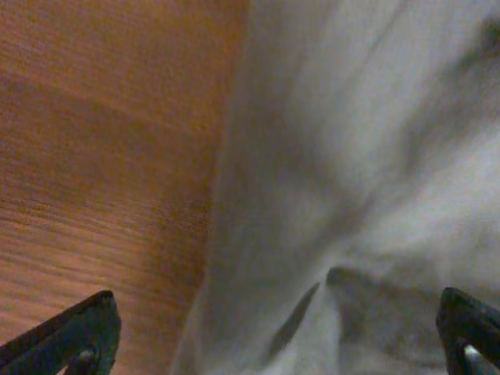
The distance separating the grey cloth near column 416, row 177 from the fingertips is 9.7cm.
